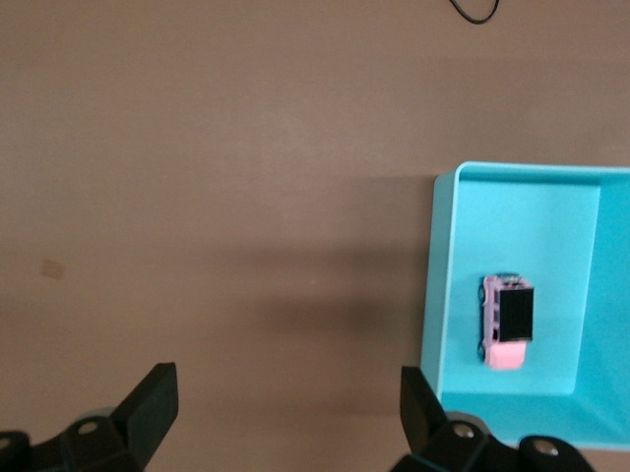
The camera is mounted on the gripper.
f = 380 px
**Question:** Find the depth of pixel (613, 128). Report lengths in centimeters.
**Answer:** Roughly 49cm.

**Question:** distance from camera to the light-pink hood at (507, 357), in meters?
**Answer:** Roughly 0.48m.

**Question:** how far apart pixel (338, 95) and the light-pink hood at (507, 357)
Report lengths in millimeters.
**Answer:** Roughly 397mm.

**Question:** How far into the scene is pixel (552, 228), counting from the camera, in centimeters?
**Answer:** Roughly 50cm.

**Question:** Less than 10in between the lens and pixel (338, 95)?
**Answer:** No.

